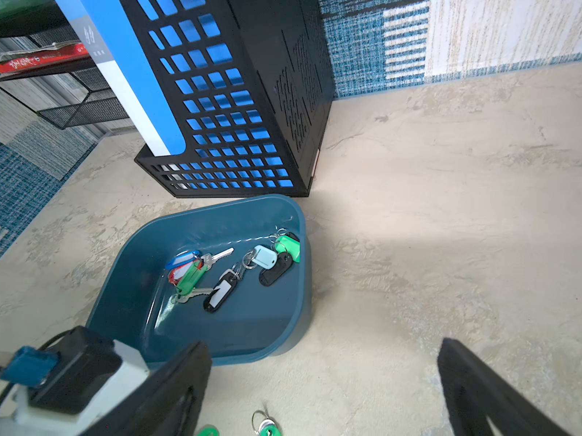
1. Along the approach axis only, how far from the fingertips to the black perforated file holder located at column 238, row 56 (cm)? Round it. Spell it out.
twenty centimetres
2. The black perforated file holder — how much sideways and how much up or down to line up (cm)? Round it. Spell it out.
left: eight centimetres / up: eleven centimetres
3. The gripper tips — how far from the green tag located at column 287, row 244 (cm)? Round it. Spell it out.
twenty-three centimetres
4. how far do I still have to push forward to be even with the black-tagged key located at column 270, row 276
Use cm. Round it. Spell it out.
eighteen centimetres
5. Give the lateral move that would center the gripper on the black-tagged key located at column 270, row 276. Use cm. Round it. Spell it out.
left: seven centimetres
